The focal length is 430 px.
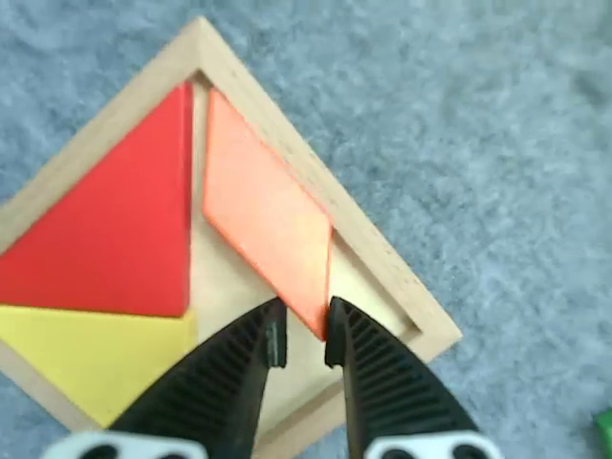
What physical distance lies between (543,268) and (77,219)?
14.4 cm

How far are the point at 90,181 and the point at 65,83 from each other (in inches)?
1.17

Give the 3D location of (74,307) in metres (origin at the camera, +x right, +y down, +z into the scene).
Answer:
(-0.074, 0.024, 0.132)

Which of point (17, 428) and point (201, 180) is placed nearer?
point (201, 180)

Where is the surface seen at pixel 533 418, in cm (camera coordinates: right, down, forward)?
(7.7, 6.7, 15.4)

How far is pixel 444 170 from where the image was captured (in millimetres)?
132

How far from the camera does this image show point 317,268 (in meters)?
0.129

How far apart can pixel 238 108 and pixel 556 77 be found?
92mm

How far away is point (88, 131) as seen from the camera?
12.0 centimetres

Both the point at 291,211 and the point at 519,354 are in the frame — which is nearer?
the point at 291,211

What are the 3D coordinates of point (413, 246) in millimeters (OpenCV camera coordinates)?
(31, 5, 138)

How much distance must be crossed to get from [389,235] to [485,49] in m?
0.061

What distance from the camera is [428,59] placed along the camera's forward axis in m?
0.124

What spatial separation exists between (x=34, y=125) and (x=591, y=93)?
0.164 meters

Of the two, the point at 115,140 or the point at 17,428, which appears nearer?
the point at 115,140

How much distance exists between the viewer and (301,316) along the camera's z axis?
0.128 metres

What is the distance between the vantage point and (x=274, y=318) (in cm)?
11.3

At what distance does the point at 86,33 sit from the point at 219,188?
57 mm

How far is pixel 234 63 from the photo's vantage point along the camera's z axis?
115 millimetres

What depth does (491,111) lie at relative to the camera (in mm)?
128

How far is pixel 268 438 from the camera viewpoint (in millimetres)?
151
